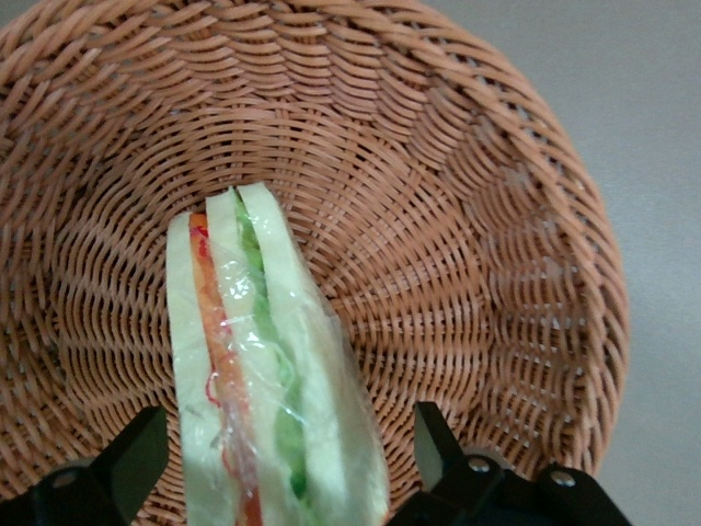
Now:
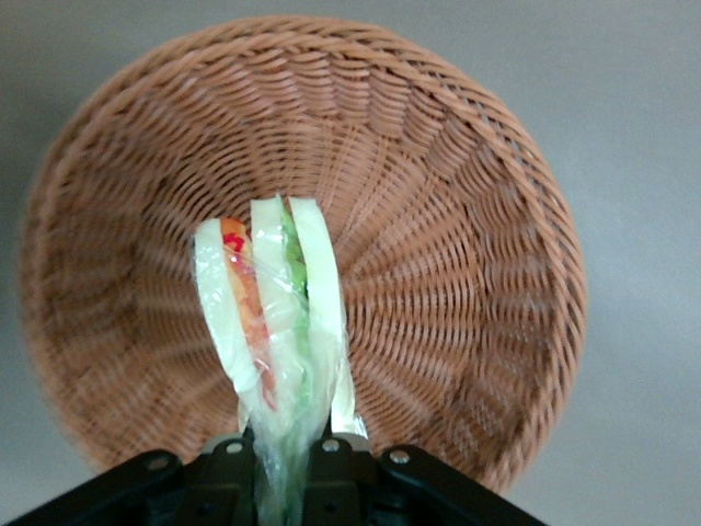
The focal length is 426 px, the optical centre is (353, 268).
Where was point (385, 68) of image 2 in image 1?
[345, 20]
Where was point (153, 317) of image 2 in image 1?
[83, 359]
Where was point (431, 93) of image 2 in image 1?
[408, 50]
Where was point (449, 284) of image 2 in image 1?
[446, 298]
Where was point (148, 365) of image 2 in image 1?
[83, 416]
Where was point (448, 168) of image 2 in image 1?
[437, 152]
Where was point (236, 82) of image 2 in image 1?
[155, 54]
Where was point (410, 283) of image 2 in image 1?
[396, 299]
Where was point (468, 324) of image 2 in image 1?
[472, 348]
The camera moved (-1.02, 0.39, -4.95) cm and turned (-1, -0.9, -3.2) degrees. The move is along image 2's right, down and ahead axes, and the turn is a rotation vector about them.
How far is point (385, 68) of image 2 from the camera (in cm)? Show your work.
In image 1: (345, 20)
Lens distortion: small
With the camera's turn undone = (345, 20) rotated by (1, 0.9, 3.2) degrees = (366, 10)
Parallax in y = 10 - 68 = -58 px
Pixels from centre = 10 - 268 = -258 px
Depth = (focal length × move down - pixels from centre × move ahead) / parallax = (426 × 0.39 - (-258) × (-4.95)) / (-58) = (166.14 - 1277.1) / (-58) = -1110.96 / (-58) = 19.2 cm
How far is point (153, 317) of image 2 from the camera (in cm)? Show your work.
In image 1: (83, 359)
Lens distortion: small
With the camera's turn undone = (83, 359) rotated by (1, 0.9, 3.2) degrees = (89, 336)
Parallax in x = 89 - 153 = -64 px
Pixels from centre = 89 - 353 = -264 px
Depth = (focal length × move right - pixels from centre × move ahead) / parallax = (426 × (-1.02) - (-264) × (-4.95)) / (-64) = (-434.52 - 1306.8) / (-64) = -1741.32 / (-64) = 27.2 cm
